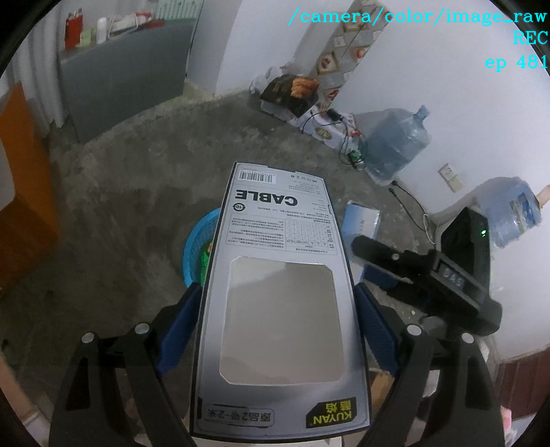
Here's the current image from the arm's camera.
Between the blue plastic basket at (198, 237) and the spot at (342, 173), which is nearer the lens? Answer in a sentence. Of the spot at (342, 173) and the blue plastic basket at (198, 237), the lower depth value goes to the blue plastic basket at (198, 237).
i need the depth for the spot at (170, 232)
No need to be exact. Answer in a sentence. The spot at (170, 232) has a depth from the camera of 22 inches.
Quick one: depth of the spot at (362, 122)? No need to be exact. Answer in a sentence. The spot at (362, 122) has a depth from the camera of 40 inches.
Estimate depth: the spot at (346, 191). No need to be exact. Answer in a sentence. The distance between the lens and the spot at (346, 191) is 35 inches.
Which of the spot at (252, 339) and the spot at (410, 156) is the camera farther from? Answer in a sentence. Of the spot at (252, 339) and the spot at (410, 156), the more remote from the camera is the spot at (410, 156).
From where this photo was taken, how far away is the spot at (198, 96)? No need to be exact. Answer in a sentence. From the viewpoint of this photo, the spot at (198, 96) is 33 inches away.
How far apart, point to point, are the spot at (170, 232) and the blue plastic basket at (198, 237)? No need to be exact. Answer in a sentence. As the crow flies, the spot at (170, 232) to the blue plastic basket at (198, 237) is 9 inches.
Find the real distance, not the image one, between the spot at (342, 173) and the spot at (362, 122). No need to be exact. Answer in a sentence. From the spot at (342, 173) to the spot at (362, 122) it is 16 inches.
